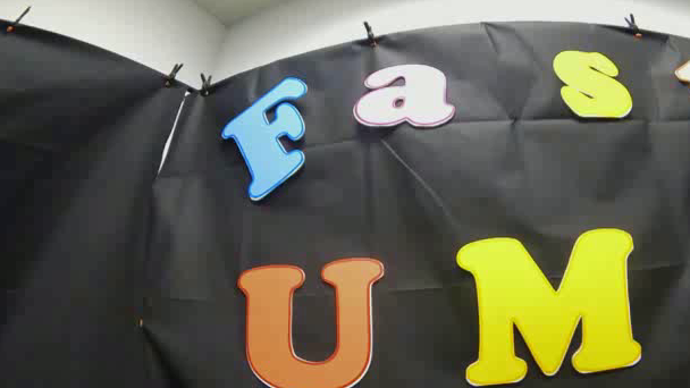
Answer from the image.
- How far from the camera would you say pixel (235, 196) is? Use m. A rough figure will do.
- 0.67 m
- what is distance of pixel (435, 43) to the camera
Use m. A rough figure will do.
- 0.74 m
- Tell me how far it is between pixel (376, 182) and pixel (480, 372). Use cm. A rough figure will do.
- 40 cm
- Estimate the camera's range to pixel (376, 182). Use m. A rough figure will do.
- 0.62 m
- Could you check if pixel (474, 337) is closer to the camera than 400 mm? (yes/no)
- No
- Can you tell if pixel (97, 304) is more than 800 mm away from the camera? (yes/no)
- No
